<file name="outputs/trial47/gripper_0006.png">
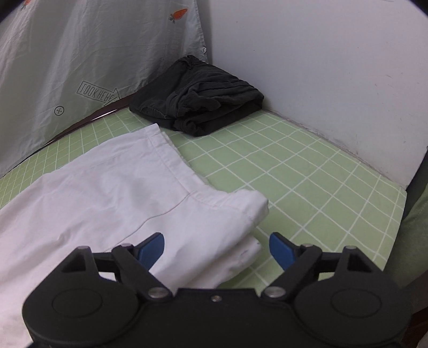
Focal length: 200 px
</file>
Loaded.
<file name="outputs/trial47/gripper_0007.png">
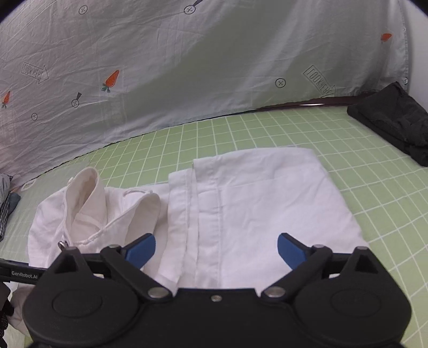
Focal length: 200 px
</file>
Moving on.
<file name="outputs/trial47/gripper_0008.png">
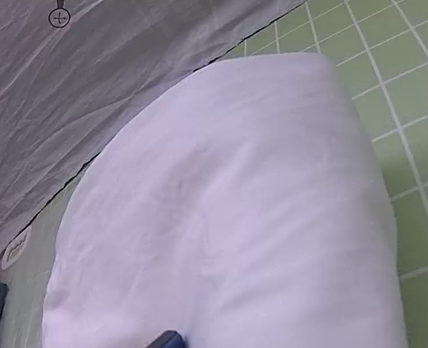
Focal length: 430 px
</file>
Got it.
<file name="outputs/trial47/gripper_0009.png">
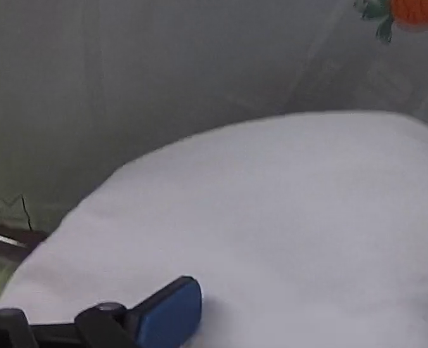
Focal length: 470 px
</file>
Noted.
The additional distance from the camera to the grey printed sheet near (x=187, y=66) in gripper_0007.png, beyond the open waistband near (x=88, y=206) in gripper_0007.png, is 8.1 inches.
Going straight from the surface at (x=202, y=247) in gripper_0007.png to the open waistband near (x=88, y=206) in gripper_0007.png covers 6.0 inches.
